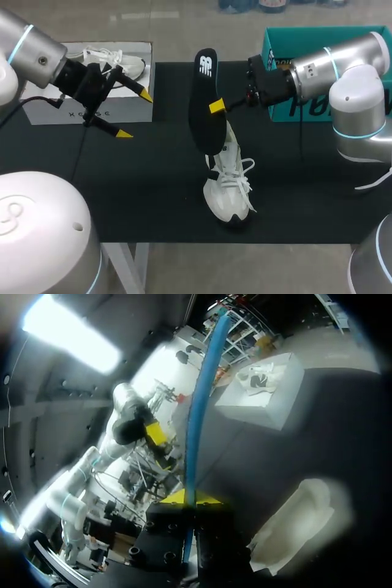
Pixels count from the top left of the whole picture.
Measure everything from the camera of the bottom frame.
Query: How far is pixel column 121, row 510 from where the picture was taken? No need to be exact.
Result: The camera is 3.6 meters from pixel column 121, row 510.
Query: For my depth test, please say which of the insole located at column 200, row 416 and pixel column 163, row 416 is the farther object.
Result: That would be pixel column 163, row 416.
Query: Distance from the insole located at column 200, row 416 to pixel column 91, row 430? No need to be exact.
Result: Around 5.3 meters, point to point.
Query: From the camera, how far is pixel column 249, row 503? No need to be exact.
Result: Approximately 0.3 meters.
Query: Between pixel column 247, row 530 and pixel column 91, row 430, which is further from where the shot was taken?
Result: Pixel column 91, row 430 is farther.
